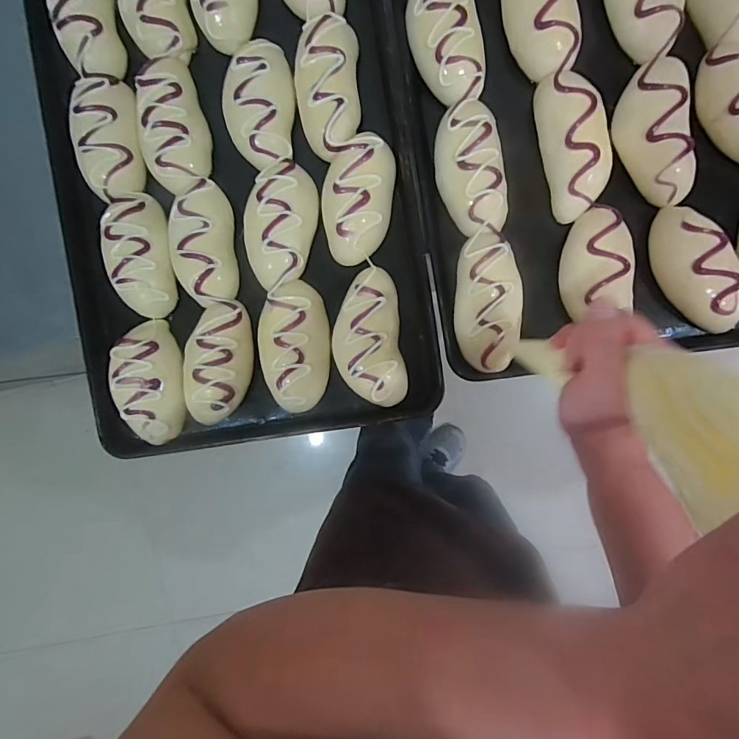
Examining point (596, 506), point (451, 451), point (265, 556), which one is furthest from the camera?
point (265, 556)

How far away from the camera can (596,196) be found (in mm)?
466

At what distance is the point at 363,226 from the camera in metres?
0.476

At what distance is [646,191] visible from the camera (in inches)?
18.08

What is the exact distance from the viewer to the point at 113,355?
1.668 ft

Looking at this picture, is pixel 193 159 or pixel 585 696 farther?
pixel 193 159

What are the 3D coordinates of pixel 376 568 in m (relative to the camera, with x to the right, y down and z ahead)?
(0.008, 0.225, 0.526)

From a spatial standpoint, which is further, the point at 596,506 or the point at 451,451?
the point at 451,451

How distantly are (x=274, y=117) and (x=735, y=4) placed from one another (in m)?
0.479

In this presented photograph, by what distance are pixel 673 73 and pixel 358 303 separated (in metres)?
0.403

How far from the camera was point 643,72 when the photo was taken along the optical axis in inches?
17.61

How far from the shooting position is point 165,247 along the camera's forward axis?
50.2 centimetres

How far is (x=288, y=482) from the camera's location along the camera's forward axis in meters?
2.025

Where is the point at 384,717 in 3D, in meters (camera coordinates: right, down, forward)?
(0.007, 0.147, 0.200)

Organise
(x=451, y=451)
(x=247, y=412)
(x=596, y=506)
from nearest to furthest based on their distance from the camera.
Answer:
(x=596, y=506)
(x=247, y=412)
(x=451, y=451)

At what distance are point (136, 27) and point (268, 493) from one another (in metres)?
1.773

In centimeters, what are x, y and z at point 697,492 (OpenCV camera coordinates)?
(15.2, 5.7, 21.0)

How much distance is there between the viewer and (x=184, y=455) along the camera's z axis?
1.866 meters

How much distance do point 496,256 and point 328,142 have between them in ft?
0.708

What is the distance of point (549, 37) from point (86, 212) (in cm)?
54.9

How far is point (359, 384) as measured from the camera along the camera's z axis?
484mm

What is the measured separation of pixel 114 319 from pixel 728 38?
746 mm

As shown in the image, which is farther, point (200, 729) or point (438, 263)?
point (438, 263)
